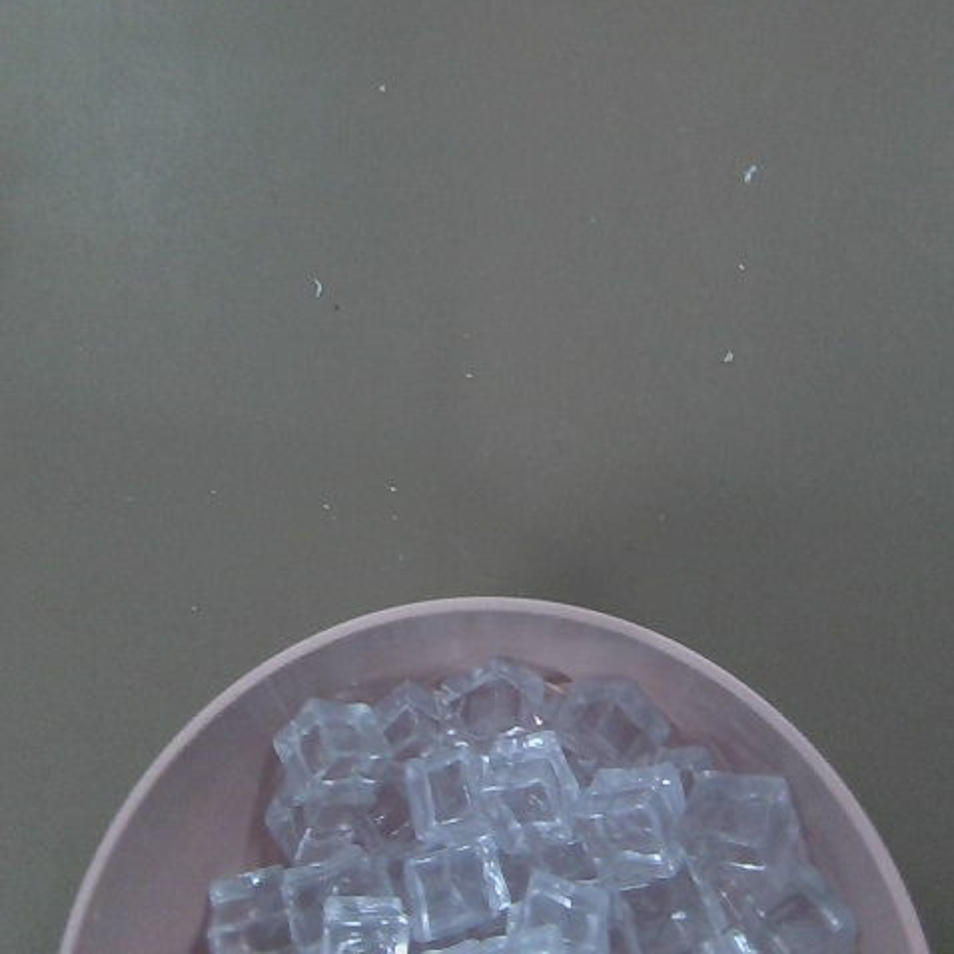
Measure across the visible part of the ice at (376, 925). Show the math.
Physical span ≈ 2.2 cm
Edge pixels: (324, 925), (408, 925)
Span in the image = 408 − 324 = 84 px
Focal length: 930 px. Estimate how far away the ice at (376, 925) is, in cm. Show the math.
Distance = focal length × physical span / span in the image = 930 × 2.2 / 84 = 24.4 cm
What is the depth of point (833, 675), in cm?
30.1
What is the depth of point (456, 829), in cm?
25.0
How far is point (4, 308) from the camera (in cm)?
36.5
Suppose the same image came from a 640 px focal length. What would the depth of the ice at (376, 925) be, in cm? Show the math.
Distance = focal length × physical span / span in the image = 640 × 2.2 / 84 = 16.8 cm
